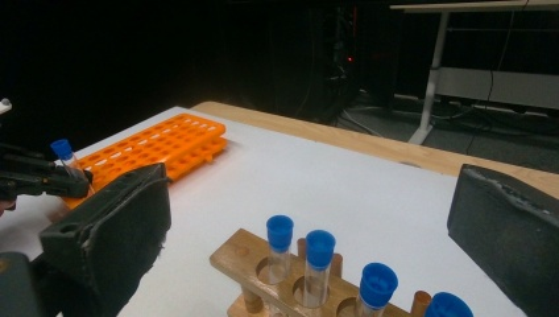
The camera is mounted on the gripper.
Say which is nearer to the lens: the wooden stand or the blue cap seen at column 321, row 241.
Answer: The blue cap
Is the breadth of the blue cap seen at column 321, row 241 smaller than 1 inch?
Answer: Yes
